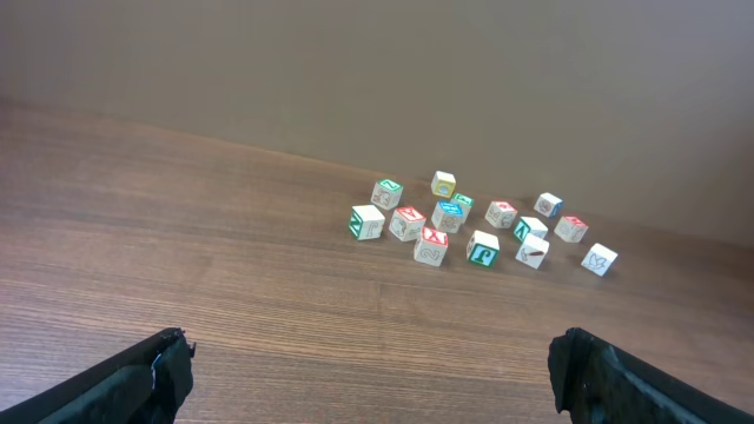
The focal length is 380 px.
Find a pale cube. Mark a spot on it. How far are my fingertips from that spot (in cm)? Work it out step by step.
Where the fingertips would meet: pixel (373, 348), depth ≈ 9.5 cm
Pale cube: pixel (533, 251), depth ≈ 48.1 cm
Forward = object depth − fingertip depth = 48.1 − 9.5 = 38.6 cm
Right of the fingertips ≈ 19.7 cm
Down from the fingertips ≈ 1.5 cm
Total distance = √(forward² + right² + down²) = √(38.6² + 19.7² + 1.5²) = 43.4 cm
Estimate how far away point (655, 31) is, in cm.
53.2
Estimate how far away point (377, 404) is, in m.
0.272
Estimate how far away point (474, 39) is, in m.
0.523
